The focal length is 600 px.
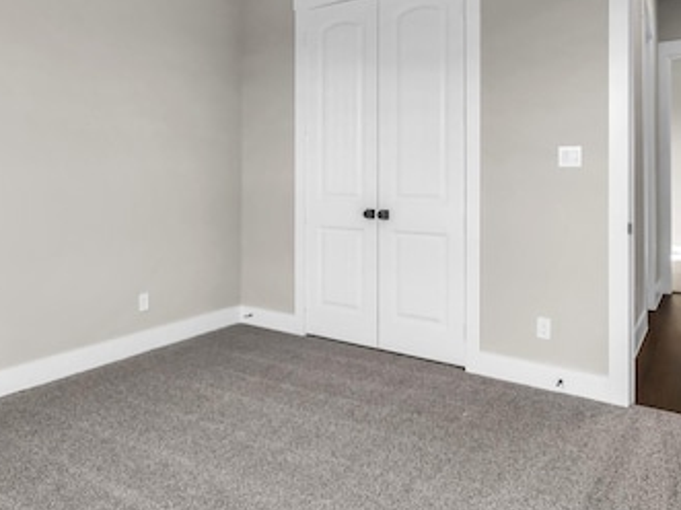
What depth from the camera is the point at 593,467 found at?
2.54m

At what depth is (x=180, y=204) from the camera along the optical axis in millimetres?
4091

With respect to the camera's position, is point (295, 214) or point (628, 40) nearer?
point (628, 40)

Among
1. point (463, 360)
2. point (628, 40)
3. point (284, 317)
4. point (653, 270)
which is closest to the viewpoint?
point (628, 40)

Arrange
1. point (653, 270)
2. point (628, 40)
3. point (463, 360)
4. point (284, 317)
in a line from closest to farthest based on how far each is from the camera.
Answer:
1. point (628, 40)
2. point (463, 360)
3. point (284, 317)
4. point (653, 270)

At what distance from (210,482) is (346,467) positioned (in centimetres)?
53

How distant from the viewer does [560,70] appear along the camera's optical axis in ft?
10.4

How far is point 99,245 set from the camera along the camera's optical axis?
3568 millimetres

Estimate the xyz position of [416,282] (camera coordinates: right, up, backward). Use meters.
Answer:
(0.47, -0.16, -3.86)

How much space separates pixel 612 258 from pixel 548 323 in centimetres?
49

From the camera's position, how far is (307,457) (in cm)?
255

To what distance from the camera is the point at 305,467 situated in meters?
2.46

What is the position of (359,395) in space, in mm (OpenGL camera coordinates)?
(84, -719, -3257)

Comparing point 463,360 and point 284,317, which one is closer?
point 463,360

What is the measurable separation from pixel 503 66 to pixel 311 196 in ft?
5.19

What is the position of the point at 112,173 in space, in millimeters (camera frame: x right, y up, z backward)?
(-1422, 509, -3590)

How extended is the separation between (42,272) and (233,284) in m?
1.60

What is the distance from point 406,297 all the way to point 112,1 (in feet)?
8.57

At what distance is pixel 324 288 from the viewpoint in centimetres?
429

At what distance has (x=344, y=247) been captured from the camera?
4170mm

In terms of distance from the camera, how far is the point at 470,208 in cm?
356

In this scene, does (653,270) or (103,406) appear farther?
(653,270)

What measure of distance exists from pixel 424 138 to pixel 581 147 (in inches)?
36.1
